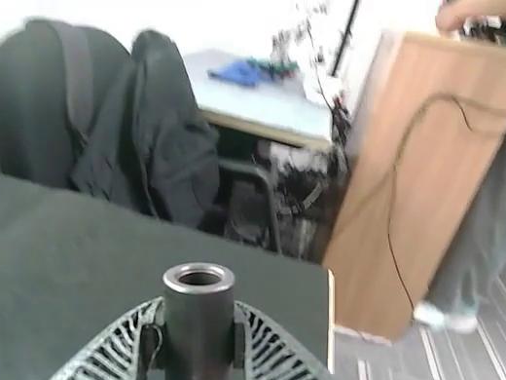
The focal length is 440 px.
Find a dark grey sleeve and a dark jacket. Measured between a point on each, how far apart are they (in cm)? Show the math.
Dark grey sleeve: at (198, 331), depth ≈ 11.6 cm
Dark jacket: at (145, 127), depth ≈ 79.1 cm
Offset across the image ≈ 23.7 cm
Depth offset = 79.1 - 11.6 = 67.5 cm
Distance = √(offset across the image² + depth offset²) = √(23.7² + 67.5²) = 71.5 cm
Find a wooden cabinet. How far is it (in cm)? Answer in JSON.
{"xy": [422, 166], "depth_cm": 106.4}
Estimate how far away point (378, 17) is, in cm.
155.9
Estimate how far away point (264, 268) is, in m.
0.423
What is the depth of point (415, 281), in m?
1.224
